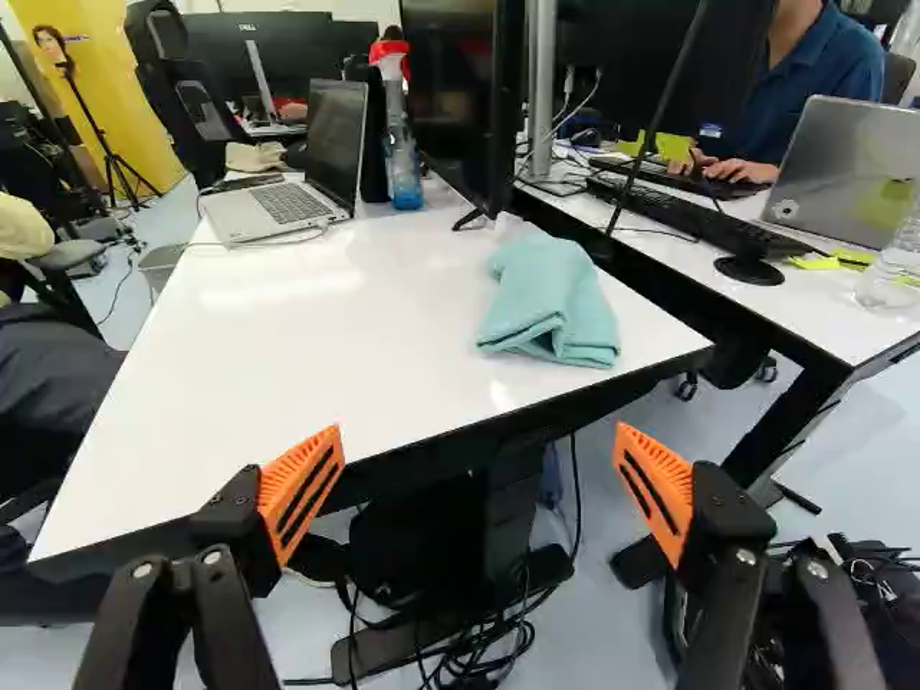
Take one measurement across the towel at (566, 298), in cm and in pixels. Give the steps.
True size: about 13.9 cm
Edge pixels: (495, 288), (610, 305)
Apparent size = sqrt((610 - 495)^2 + (305 - 288)^2) = 116 px
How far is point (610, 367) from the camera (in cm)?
34.1
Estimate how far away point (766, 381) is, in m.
1.414
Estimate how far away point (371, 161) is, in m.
0.700
